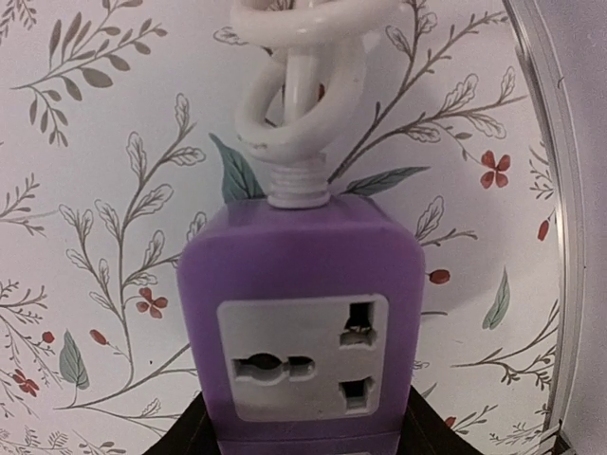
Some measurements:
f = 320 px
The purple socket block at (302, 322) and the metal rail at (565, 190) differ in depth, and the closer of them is the purple socket block.
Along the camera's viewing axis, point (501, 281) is 10.8 centimeters out.
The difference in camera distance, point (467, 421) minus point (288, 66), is 6.2 centimeters.
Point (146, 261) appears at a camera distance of 9.9 centimeters.
